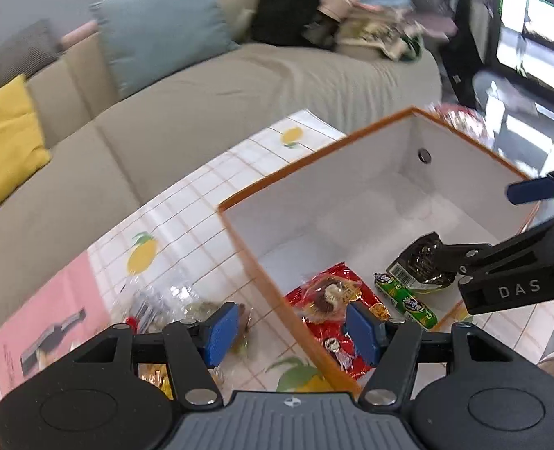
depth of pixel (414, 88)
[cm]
approximately 84.0 cm
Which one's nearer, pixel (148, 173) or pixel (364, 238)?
pixel (364, 238)
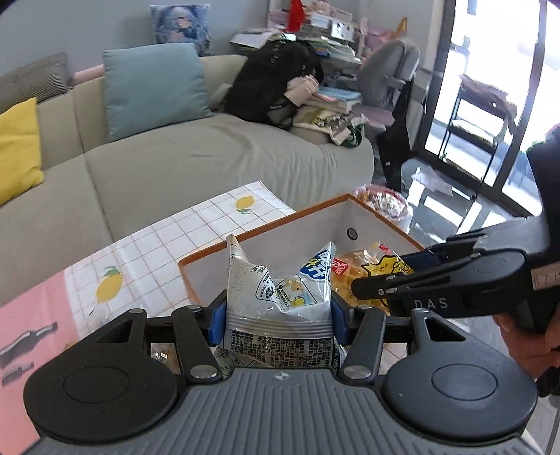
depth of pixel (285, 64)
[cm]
approximately 89.2 cm
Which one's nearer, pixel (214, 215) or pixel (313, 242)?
pixel (313, 242)
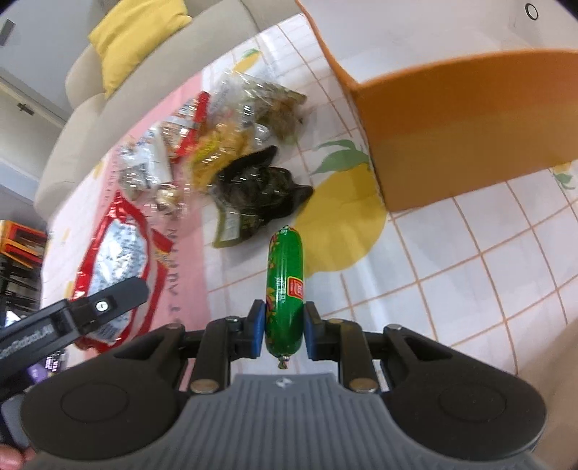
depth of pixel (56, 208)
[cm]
approximately 72.3 cm
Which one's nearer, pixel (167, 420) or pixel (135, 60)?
pixel (167, 420)
